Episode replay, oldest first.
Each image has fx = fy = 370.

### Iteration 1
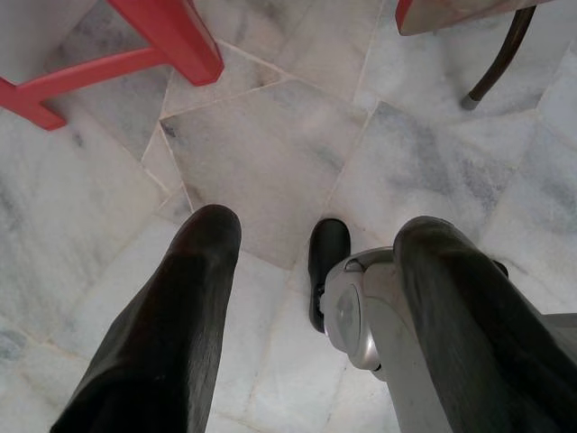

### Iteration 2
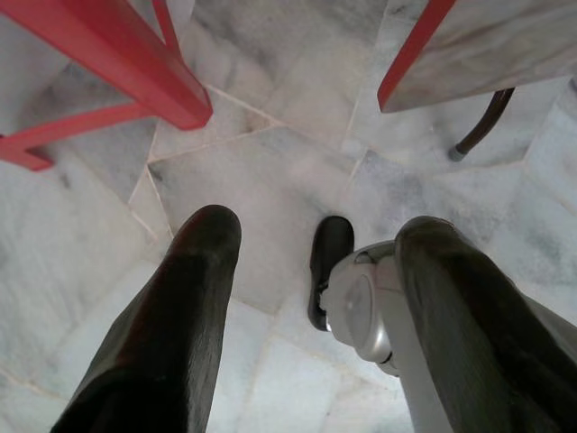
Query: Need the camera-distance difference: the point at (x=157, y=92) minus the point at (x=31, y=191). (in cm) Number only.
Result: -18.1
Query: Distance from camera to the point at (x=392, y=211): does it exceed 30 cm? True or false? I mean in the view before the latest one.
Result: True
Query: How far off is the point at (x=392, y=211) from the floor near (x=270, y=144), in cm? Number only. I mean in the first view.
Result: 24.5
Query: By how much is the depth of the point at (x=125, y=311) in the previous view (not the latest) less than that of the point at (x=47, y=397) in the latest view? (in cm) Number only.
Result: 59.7
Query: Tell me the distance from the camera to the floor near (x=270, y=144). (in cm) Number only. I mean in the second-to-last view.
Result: 64.5
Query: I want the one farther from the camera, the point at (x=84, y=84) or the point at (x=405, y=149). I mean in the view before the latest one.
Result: point at (x=405, y=149)
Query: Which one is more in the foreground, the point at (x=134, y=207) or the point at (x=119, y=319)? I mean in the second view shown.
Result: point at (x=119, y=319)
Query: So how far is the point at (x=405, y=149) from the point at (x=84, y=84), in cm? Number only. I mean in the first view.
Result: 52.2
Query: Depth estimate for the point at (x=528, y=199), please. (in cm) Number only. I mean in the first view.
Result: 65.2
